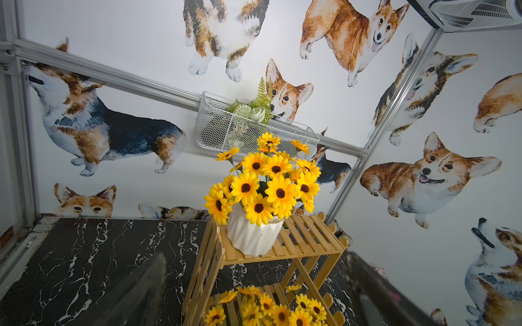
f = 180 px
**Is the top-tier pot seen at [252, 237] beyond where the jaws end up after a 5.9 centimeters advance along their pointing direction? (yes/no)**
yes

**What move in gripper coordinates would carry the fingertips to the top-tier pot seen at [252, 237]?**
0.5 centimeters to the left, 13.9 centimeters down, 13.8 centimeters forward

